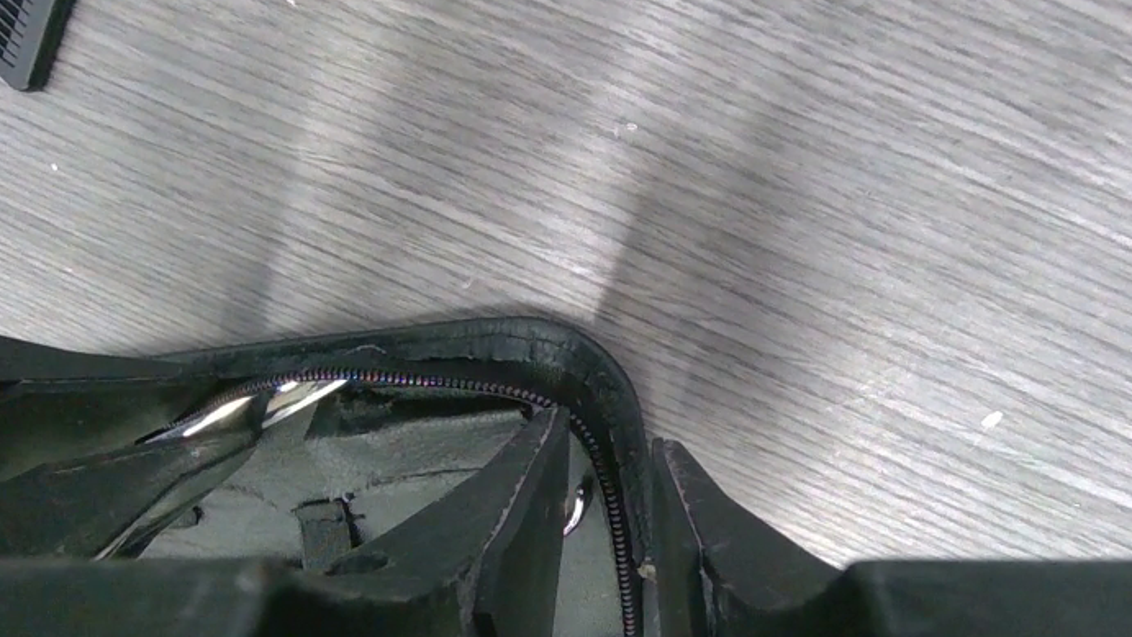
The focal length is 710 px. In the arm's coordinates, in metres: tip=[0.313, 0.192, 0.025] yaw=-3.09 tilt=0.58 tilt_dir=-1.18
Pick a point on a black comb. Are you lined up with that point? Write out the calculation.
Black comb: at (9, 20)
Spot straight below the gripper: (605, 439)
Error right in the picture ≈ -0.135 m
Error up in the picture ≈ 0.086 m
Picture right, in the arm's axes = (cos(yaw), sin(yaw)) = (cos(-3.09), sin(-3.09)) = (-0.999, -0.052)
Picture up, in the arm's axes = (-sin(yaw), cos(yaw)) = (0.052, -0.999)
Move = error right * picture right + error up * picture up = -0.135 * (-0.999, -0.052) + 0.086 * (0.052, -0.999) = (0.139, -0.079) m
Goal = tip + move = (0.313, 0.192) + (0.139, -0.079) = (0.452, 0.113) m
Distance to move = sqrt(0.139^2 + (-0.079)^2) = 0.160 m
Lined up (within 0.02 m)? 0.160 >= 0.02, so no
